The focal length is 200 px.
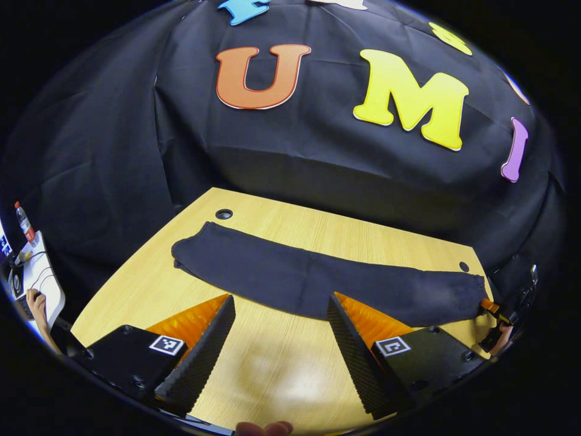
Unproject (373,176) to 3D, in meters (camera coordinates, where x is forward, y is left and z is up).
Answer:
(0.546, -0.254, 0.146)

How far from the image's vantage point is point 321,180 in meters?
0.602

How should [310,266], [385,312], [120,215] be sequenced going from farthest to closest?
[120,215] > [310,266] > [385,312]

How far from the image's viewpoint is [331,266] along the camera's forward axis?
441 mm

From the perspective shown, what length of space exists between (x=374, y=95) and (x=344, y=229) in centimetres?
47.5

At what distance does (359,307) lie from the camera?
0.383 feet

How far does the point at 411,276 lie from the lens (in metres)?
0.422

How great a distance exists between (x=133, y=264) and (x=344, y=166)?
26.41 inches

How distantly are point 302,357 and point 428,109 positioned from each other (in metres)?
0.754

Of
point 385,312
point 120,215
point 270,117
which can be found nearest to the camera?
point 385,312

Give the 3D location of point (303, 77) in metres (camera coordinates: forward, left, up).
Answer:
(0.424, -0.041, 0.464)

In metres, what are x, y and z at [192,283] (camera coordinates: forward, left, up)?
(0.359, 0.211, -0.161)

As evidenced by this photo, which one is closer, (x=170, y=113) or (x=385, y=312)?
(x=385, y=312)

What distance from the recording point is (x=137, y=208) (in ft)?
2.200

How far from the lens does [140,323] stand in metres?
0.242

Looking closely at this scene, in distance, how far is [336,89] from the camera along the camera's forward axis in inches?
16.73

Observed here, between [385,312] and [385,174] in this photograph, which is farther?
[385,174]

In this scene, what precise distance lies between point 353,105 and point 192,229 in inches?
24.19

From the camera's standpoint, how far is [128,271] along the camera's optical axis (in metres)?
0.339

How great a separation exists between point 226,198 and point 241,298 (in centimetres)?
44.1

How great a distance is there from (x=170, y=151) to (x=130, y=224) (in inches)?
16.71

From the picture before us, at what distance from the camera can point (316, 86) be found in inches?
17.04
